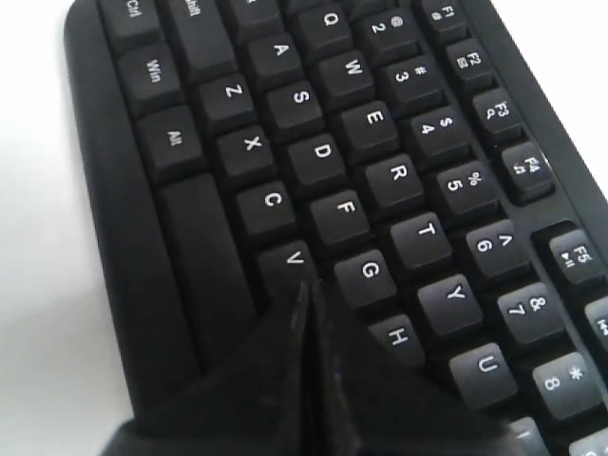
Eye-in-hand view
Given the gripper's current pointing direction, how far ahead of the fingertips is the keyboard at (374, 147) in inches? 1.6 inches
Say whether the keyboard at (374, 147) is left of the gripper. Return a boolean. false
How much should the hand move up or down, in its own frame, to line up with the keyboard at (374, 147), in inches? 1.6 inches up
